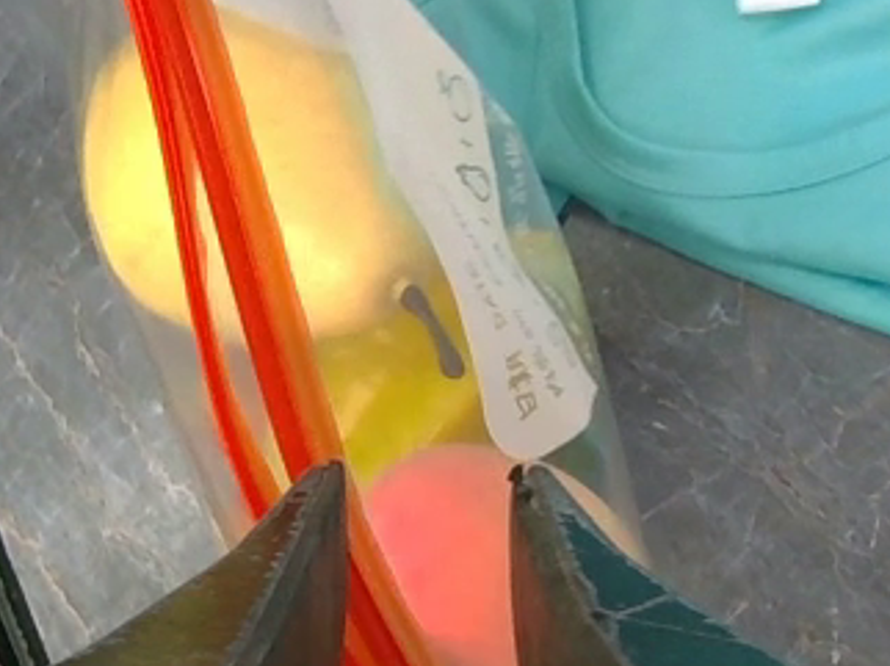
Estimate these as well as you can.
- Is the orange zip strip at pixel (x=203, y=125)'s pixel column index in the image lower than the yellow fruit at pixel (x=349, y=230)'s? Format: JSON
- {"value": "yes"}
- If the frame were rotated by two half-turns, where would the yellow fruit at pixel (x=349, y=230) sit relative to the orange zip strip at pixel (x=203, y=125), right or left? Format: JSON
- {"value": "right"}
